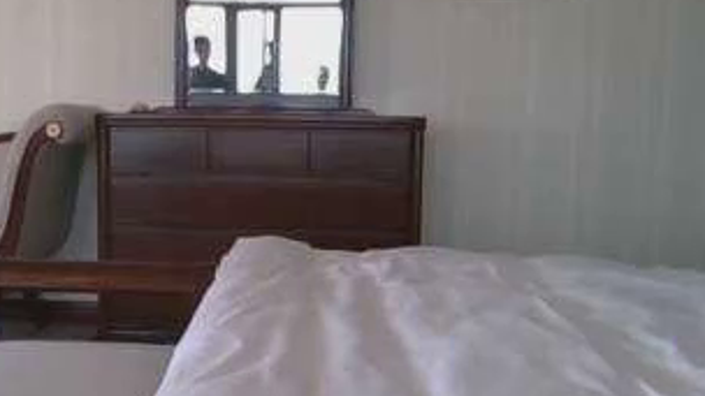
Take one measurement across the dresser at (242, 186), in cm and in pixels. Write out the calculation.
Physical size: about 112.6 cm
Edges: (100, 186), (420, 186)
Size in pixels = 420 - 100 = 320 px
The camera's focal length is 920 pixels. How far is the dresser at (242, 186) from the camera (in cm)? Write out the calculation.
Depth = focal length * physical size / size in pixels = 920 * 112.6 / 320 = 323.7 cm
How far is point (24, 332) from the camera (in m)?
3.644
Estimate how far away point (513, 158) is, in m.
3.642
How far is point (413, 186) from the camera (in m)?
3.203
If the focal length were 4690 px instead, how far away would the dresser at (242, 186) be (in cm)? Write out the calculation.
Depth = focal length * physical size / size in pixels = 4690 * 112.6 / 320 = 1650.3 cm
